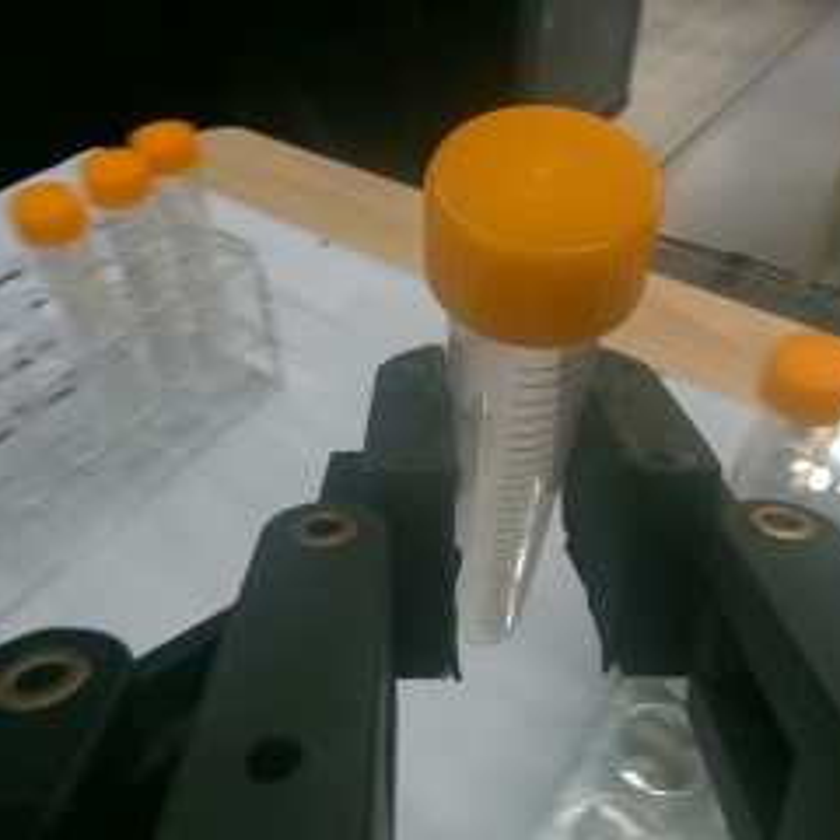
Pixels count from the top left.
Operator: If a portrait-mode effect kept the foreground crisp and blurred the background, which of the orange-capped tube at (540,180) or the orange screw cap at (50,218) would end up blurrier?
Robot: The orange screw cap
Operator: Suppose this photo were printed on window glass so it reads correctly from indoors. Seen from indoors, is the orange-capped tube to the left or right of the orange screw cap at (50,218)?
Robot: Right
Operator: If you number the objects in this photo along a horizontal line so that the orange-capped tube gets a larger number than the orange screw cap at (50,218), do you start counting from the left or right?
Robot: Left
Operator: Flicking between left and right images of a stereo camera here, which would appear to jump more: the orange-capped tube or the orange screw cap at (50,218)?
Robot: The orange-capped tube
